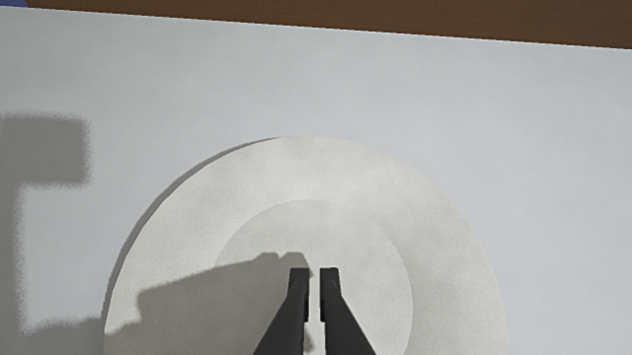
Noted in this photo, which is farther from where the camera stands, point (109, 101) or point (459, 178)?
point (109, 101)

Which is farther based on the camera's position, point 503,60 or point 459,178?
point 503,60

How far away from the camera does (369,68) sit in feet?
0.846

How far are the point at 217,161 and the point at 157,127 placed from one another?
68 mm

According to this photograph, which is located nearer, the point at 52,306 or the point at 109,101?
the point at 52,306

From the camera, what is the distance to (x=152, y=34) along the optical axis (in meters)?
0.273

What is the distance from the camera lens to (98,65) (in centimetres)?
24.9

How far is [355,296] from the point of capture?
0.158 m

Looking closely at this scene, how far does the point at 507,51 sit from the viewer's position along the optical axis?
10.85 inches

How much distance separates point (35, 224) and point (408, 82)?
275mm

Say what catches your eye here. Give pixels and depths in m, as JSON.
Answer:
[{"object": "plate", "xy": [312, 220], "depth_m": 0.179}]

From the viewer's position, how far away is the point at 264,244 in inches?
6.73

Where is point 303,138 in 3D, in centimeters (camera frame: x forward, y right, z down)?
(19.7, -0.8, -2.5)

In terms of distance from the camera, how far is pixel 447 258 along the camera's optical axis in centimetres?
16.2

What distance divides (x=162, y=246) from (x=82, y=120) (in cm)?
13.2

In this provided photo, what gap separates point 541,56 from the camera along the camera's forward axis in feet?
0.897

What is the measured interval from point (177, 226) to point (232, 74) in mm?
140

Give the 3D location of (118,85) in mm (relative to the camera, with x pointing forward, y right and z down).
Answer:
(238, -157, -73)
